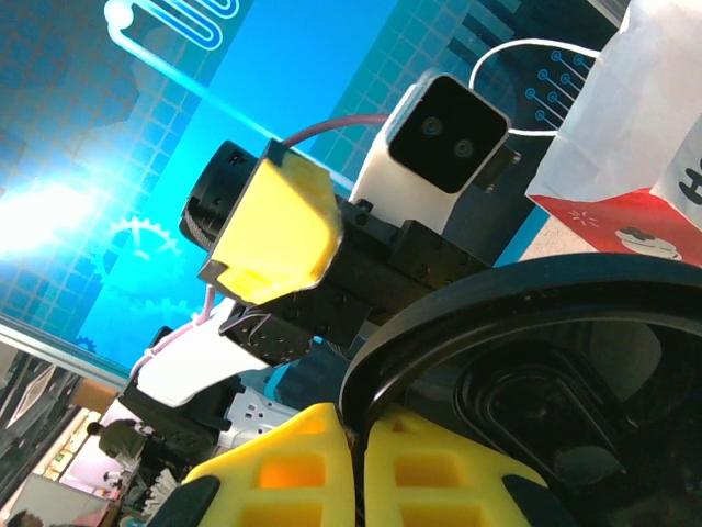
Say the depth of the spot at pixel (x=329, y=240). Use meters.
0.114
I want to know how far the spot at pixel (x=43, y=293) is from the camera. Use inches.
29.5
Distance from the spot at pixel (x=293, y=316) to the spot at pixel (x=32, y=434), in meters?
5.734
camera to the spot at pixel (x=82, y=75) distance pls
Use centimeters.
66.3
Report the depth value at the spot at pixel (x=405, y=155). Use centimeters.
19.3
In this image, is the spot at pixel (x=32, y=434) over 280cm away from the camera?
yes
